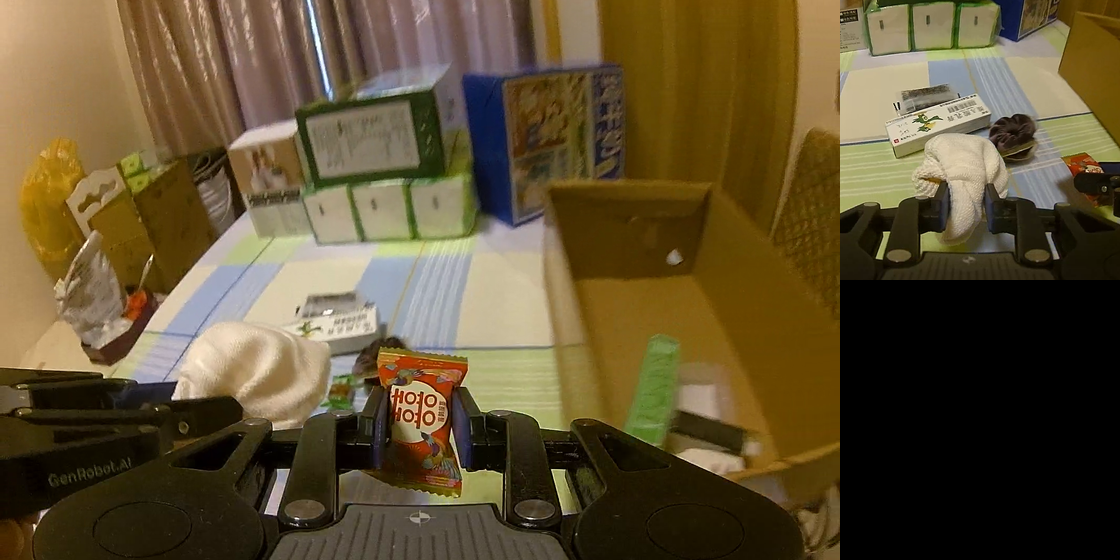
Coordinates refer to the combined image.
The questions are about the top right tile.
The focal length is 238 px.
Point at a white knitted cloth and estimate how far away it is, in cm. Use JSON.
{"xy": [965, 164], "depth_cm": 15.1}
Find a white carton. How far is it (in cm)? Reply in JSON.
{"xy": [936, 126], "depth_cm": 27.3}
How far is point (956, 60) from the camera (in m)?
0.42
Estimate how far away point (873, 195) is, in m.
0.23
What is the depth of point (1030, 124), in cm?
27.6
